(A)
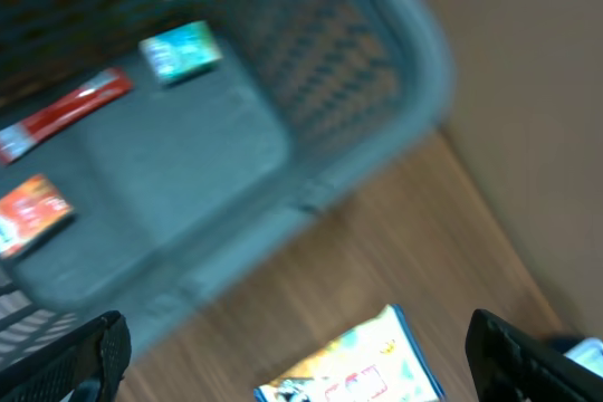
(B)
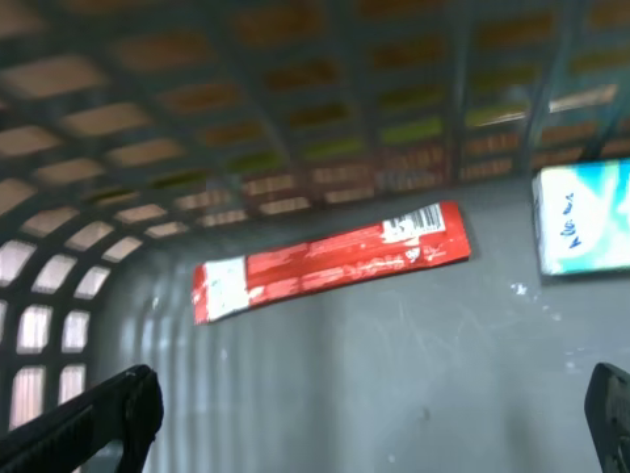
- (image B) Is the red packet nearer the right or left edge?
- right
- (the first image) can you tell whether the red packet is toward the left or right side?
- left
